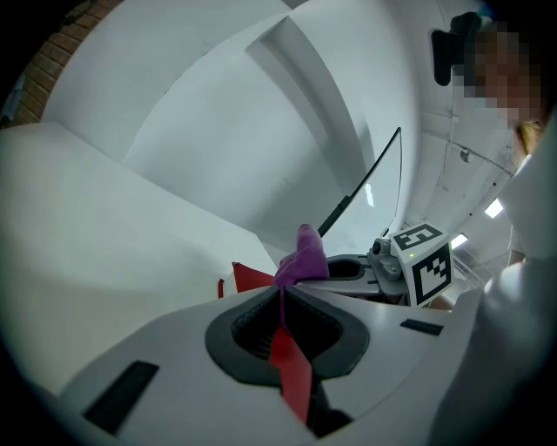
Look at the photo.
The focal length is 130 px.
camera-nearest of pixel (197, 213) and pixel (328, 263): Pixel (328, 263)
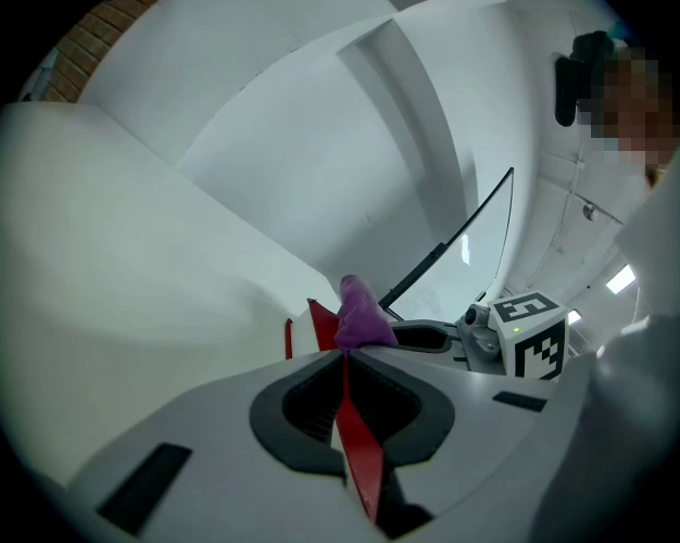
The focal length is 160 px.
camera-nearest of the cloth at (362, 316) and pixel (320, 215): The cloth at (362, 316)
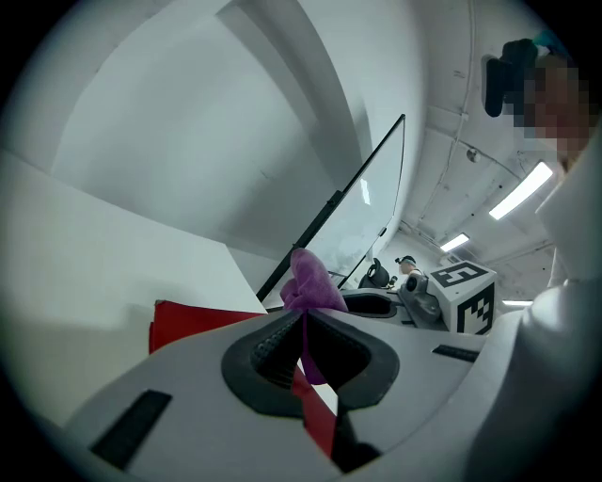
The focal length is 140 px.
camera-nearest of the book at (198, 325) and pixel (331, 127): The book at (198, 325)
